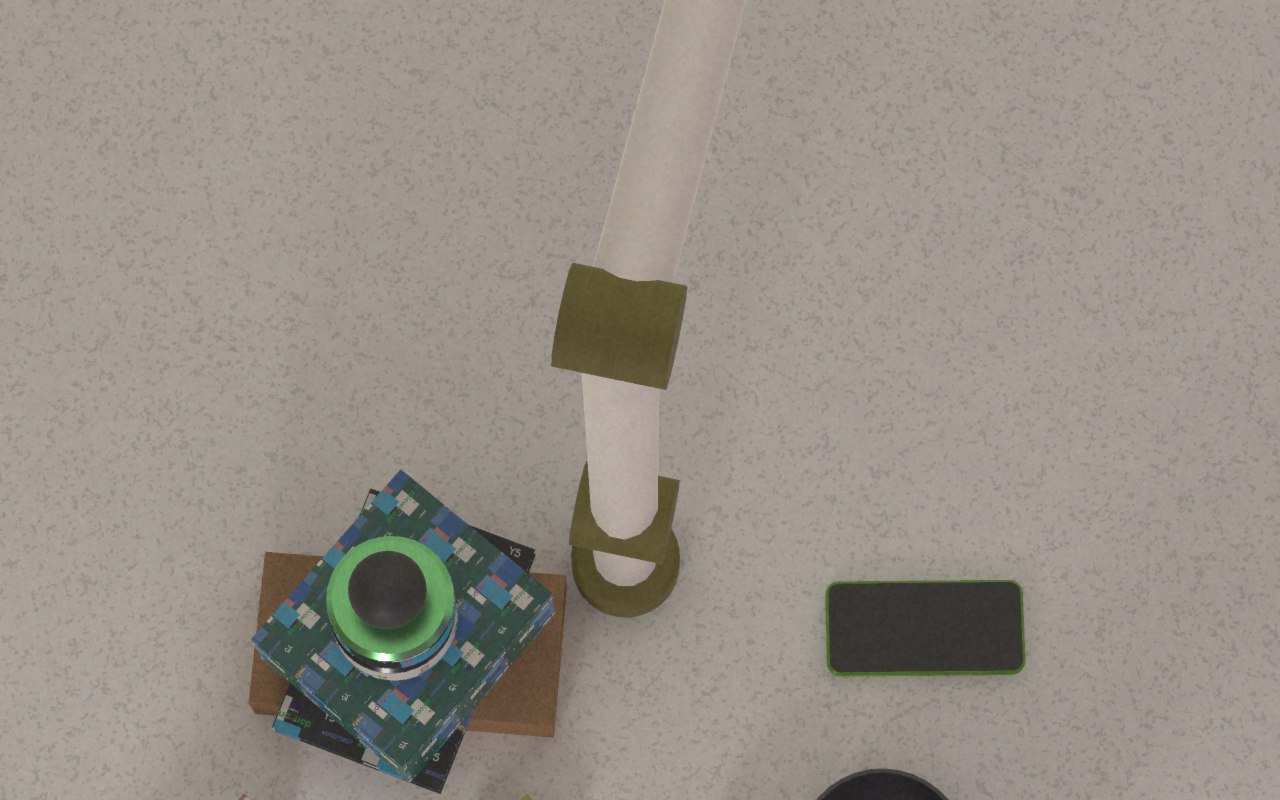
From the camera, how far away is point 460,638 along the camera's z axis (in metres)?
2.38

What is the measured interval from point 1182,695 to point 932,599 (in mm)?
192

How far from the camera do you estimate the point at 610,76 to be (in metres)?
2.63

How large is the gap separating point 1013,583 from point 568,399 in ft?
1.15

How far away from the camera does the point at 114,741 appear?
2.50m

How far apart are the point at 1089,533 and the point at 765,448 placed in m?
0.24

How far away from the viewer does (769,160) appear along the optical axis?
8.575ft

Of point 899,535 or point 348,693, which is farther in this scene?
point 899,535

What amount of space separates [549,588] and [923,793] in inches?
11.88

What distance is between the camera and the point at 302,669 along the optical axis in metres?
2.37

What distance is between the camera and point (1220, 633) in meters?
2.52

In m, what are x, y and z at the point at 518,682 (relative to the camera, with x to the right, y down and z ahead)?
(-0.086, 0.199, 2.462)

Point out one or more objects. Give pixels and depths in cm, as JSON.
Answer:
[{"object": "box", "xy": [459, 678], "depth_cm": 237.2}, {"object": "ball", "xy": [387, 589], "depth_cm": 226.4}]

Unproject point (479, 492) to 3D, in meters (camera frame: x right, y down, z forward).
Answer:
(-0.117, 0.068, 2.546)

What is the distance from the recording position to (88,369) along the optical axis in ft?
8.44

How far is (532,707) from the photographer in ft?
8.06

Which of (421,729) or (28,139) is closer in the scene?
(421,729)
